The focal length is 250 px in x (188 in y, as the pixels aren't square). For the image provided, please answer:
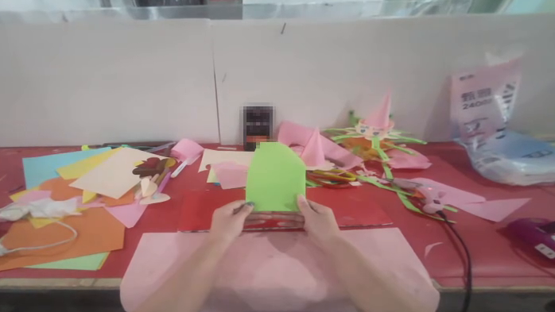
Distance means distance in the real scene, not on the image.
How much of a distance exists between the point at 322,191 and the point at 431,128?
1.630 feet

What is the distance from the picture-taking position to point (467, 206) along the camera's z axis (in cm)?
58.4

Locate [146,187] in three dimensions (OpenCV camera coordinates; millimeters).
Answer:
(-290, 89, 512)

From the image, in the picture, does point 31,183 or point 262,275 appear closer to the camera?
point 262,275

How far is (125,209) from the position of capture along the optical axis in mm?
457

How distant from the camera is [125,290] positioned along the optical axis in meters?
0.29

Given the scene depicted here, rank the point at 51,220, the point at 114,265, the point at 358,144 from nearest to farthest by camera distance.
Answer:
1. the point at 114,265
2. the point at 51,220
3. the point at 358,144

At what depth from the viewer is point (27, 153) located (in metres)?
0.67

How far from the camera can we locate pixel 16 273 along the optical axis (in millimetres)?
291

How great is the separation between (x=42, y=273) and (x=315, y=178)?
57.7cm

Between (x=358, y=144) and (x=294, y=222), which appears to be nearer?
(x=294, y=222)

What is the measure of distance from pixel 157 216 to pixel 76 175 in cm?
28.6

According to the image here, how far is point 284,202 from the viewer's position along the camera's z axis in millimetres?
435

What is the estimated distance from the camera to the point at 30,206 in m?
0.42

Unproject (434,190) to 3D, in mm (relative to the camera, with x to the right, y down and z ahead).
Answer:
(323, 102, 594)

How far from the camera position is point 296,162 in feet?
1.58

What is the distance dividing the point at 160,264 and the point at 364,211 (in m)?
0.40

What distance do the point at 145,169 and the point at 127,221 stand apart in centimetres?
20.9

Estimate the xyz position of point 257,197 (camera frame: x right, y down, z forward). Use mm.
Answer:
(-35, 95, 430)

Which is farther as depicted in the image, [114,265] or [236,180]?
[236,180]

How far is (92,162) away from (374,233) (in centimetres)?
67.1

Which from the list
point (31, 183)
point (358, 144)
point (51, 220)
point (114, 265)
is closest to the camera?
point (114, 265)

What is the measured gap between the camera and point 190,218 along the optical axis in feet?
1.47
